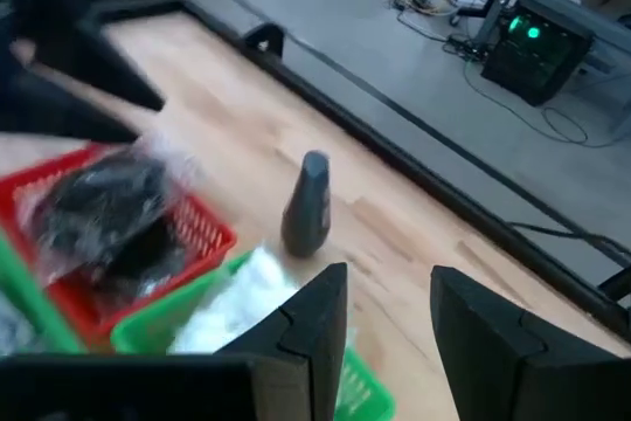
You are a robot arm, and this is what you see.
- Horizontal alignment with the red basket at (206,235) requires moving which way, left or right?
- Left.
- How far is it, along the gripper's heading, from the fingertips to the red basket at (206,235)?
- About 0.177 meters.
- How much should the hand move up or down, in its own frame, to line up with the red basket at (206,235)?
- Down: 0.066 meters.
